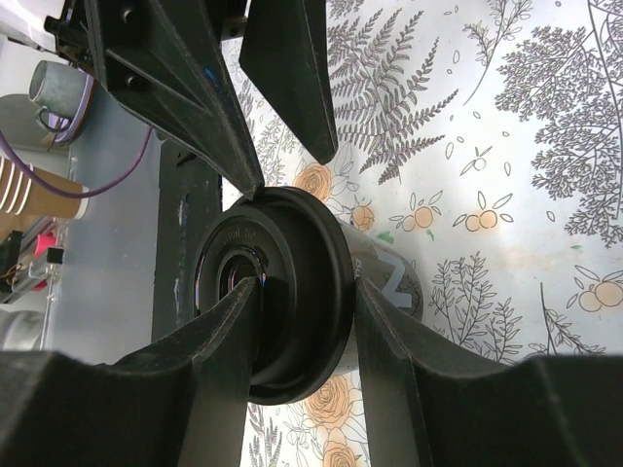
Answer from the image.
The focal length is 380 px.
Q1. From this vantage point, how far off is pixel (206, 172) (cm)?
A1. 40.9 centimetres

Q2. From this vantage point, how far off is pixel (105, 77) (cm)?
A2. 15.9 centimetres

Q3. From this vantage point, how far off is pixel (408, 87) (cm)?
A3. 24.9 centimetres

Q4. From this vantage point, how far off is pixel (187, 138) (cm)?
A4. 16.8 centimetres

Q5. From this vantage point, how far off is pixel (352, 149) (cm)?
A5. 27.2 centimetres

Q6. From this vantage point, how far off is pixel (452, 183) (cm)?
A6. 21.6 centimetres

